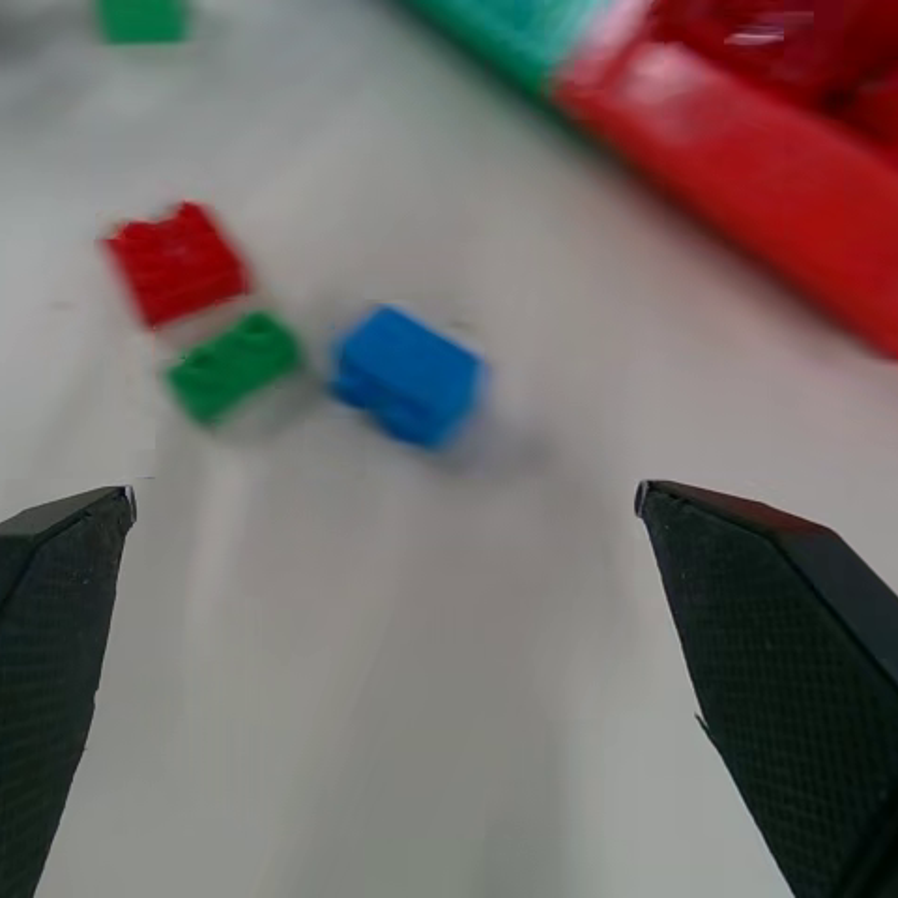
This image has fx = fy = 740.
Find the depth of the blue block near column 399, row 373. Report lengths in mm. About 172 millimetres.
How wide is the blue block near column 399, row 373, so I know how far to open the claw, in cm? About 3.5 centimetres.
